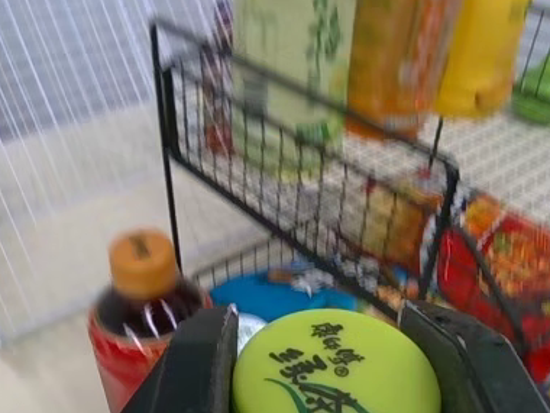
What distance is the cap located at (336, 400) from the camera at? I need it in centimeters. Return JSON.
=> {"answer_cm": 7.4}
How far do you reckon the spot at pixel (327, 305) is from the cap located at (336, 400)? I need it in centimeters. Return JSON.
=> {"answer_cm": 25.5}
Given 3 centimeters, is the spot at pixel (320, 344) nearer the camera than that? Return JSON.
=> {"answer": false}
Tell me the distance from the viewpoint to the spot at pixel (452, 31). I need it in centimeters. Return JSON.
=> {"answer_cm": 31.1}
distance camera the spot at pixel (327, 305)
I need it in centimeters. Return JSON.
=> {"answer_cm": 32.6}
